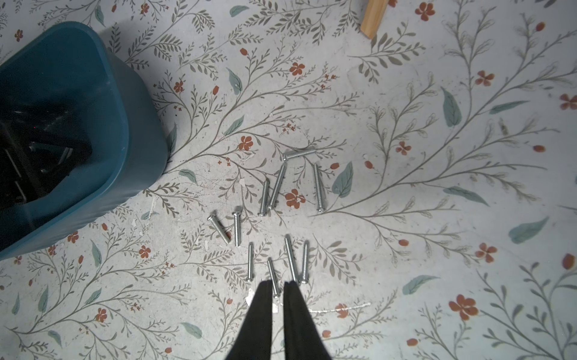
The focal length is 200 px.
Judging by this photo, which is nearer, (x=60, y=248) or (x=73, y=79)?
(x=73, y=79)

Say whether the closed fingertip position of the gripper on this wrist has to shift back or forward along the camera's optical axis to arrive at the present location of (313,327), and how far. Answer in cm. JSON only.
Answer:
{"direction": "back", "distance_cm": 2.7}

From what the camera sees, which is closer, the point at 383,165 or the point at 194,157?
the point at 383,165

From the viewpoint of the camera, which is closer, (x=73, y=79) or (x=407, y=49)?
(x=407, y=49)

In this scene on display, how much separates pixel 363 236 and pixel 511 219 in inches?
4.71

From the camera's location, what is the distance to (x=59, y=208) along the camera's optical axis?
0.258 m

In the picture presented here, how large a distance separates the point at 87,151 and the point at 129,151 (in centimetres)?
12.1

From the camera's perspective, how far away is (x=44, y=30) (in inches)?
11.52

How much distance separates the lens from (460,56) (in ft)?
0.613

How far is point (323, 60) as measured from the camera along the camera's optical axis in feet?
0.692

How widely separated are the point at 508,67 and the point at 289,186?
0.717ft

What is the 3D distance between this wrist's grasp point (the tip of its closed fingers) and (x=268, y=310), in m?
0.010

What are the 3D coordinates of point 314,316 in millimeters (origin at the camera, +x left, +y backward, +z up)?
(-33, -193, -125)

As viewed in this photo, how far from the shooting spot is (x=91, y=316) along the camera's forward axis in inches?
9.44

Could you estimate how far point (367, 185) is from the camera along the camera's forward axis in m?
0.193

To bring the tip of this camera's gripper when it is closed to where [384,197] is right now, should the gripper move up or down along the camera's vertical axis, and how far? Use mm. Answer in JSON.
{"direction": "up", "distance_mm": 32}

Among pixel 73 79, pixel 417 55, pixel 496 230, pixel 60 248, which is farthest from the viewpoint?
pixel 60 248

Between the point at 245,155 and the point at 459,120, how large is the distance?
20.5cm

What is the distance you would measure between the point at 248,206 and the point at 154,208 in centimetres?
11.5

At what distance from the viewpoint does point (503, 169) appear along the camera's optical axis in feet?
0.568

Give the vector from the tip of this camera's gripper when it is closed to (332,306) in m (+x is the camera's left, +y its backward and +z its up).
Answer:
(-0.050, -0.095, -0.064)

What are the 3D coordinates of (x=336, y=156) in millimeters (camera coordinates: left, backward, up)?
(-56, -200, 19)

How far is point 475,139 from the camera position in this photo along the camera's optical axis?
17.9cm

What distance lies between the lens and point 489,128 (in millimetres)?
178

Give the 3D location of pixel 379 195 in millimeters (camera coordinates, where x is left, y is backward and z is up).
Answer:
(-94, -190, -17)

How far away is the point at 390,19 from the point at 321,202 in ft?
0.603

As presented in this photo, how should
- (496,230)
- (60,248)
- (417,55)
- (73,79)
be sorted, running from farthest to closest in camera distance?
(60,248) → (73,79) → (417,55) → (496,230)
